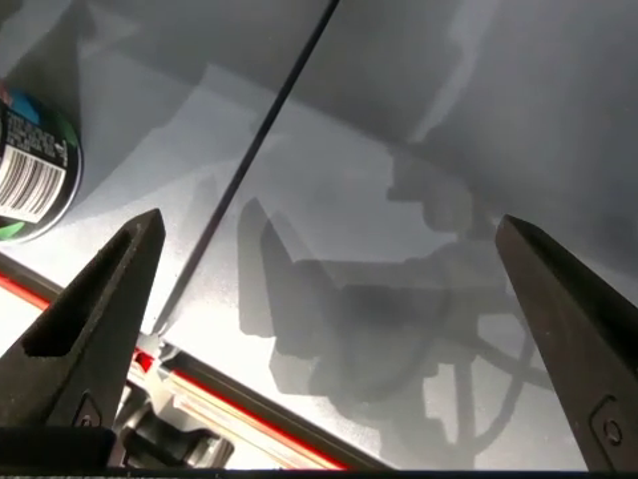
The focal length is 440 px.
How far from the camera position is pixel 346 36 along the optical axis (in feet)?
0.680

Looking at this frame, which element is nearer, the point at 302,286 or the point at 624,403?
the point at 624,403

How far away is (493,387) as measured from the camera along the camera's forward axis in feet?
0.599

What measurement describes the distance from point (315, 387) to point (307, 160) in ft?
0.327

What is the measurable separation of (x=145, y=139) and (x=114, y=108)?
0.076 ft

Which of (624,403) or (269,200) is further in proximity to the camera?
(269,200)

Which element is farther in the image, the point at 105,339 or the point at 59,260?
the point at 59,260

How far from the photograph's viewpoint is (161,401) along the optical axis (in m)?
0.186

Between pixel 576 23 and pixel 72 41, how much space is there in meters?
0.245

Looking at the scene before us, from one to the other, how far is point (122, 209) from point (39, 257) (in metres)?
0.044

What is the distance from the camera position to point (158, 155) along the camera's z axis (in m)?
0.200

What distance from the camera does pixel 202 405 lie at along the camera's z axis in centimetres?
18.1

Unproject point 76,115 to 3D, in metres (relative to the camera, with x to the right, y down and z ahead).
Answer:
(-0.118, -0.060, 0.206)

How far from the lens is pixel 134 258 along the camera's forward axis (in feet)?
0.329

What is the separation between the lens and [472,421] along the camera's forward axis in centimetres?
18.1

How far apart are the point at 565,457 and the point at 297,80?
0.650ft

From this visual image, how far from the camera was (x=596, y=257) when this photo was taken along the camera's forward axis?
0.624 ft

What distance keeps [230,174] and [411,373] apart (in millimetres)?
117

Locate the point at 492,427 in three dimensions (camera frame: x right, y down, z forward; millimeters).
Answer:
(71, 77, 180)

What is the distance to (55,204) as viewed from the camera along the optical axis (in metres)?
0.184

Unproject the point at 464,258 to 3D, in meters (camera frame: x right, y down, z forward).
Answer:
(0.063, 0.008, 0.191)
